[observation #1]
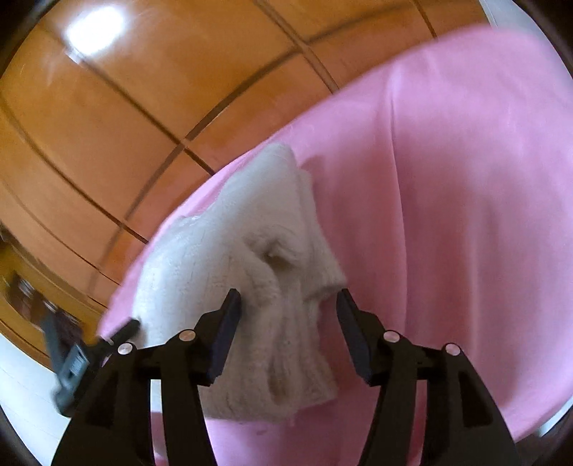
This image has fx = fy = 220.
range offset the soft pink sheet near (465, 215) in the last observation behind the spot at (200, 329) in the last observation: 2.4 centimetres
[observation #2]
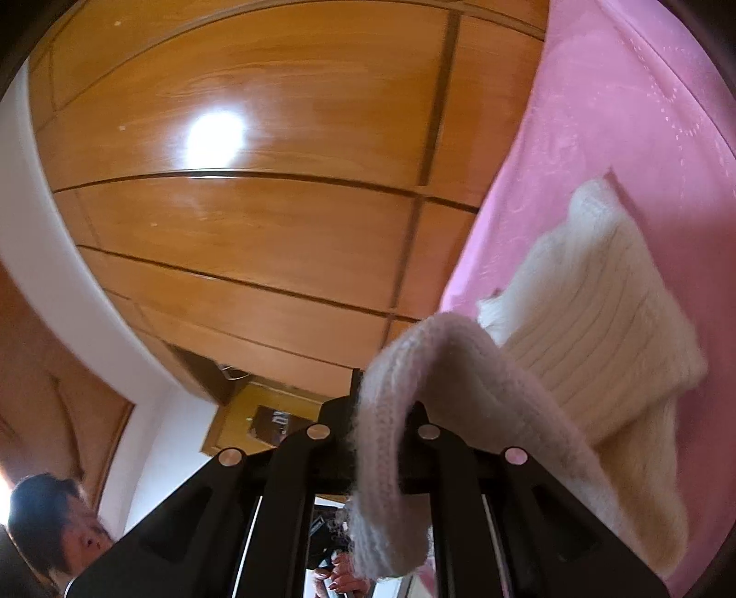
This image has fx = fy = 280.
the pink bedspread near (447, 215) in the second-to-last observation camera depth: 12.0 centimetres
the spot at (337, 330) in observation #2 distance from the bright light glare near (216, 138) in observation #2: 66.9 centimetres
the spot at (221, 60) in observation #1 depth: 35.5 centimetres
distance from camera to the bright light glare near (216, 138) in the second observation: 46.7 centimetres
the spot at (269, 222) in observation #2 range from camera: 63.3 centimetres
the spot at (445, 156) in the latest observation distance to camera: 43.0 centimetres
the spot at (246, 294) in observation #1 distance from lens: 12.7 centimetres
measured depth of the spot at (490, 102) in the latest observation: 33.0 centimetres
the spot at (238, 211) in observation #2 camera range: 61.9 centimetres
